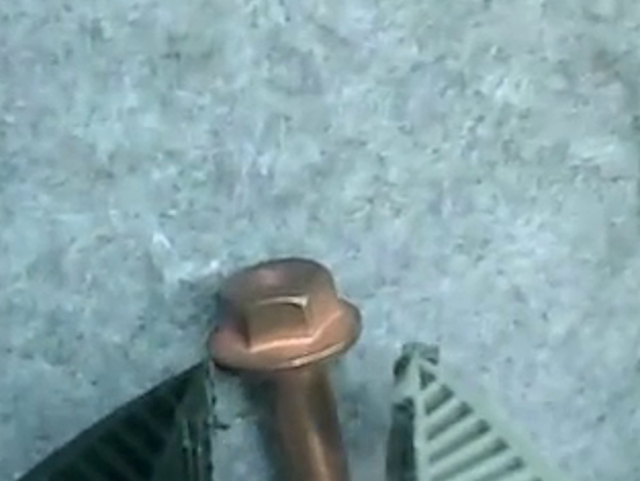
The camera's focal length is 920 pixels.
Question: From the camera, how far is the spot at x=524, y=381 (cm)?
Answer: 14.2 cm

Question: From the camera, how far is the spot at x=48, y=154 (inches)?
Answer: 4.6 in

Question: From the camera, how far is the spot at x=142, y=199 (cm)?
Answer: 12.2 cm

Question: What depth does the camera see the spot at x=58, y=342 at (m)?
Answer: 0.121 m

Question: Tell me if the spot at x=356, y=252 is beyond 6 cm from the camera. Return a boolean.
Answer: True

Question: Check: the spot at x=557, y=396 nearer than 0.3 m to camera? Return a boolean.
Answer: True

